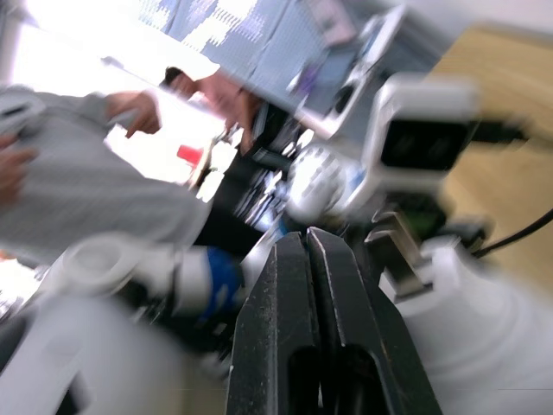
(1) From the camera's point of view, is the point at x=380, y=30 or the point at x=170, y=271 farther away?
Solution: the point at x=380, y=30
(2) Need depth of the point at x=323, y=28 from the camera.
Solution: roughly 108.5 centimetres
(3) Tell me the distance from the viewpoint to the point at x=271, y=36.
Solution: roughly 128.4 centimetres
(4) How far back from the lens is the point at x=109, y=153?
Solution: roughly 92.0 centimetres
(5) Where along the depth axis is the point at x=469, y=122, counting from the camera?
Solution: roughly 15.8 centimetres
